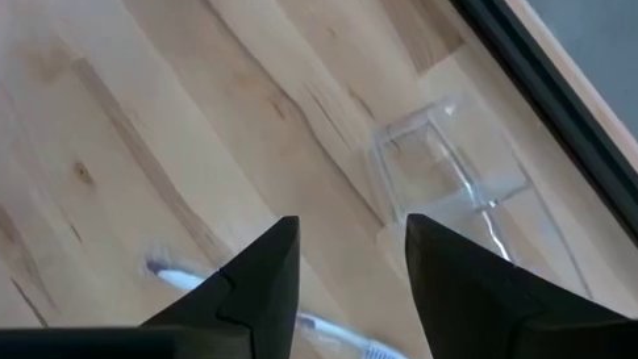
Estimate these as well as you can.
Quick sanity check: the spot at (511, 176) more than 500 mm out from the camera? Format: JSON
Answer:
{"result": false}
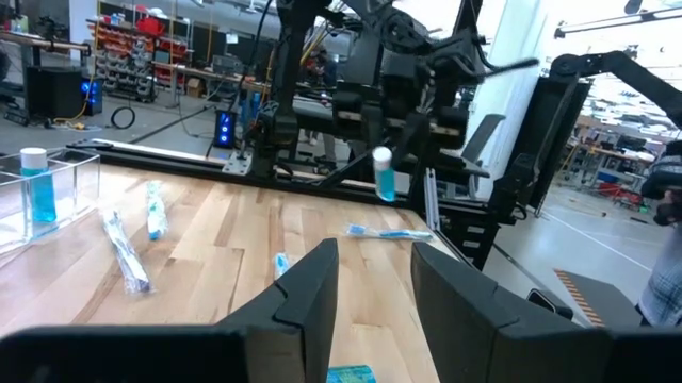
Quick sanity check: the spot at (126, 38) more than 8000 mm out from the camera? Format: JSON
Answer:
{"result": false}
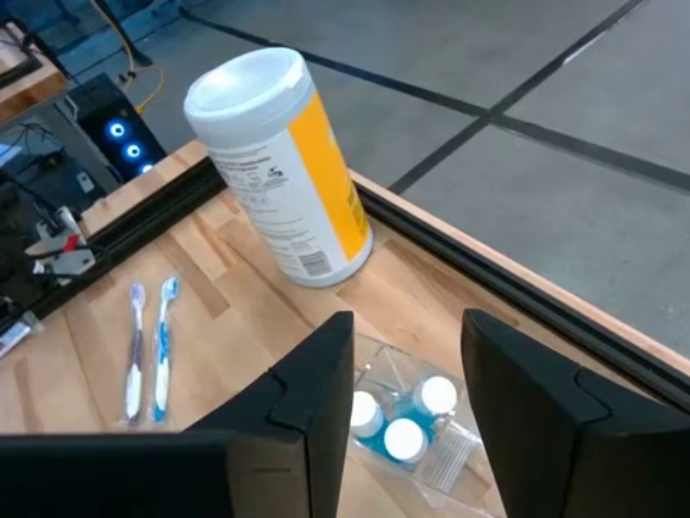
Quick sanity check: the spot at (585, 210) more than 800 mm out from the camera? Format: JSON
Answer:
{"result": true}
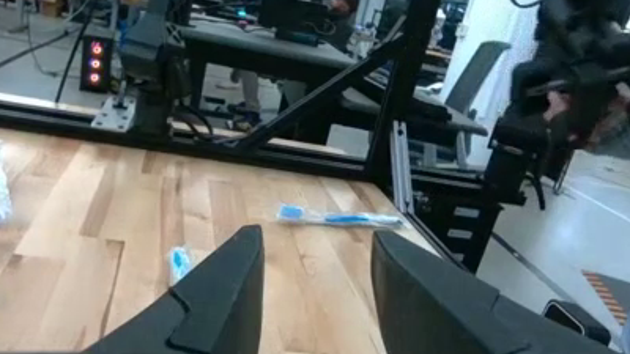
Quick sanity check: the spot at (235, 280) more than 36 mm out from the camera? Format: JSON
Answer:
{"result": true}
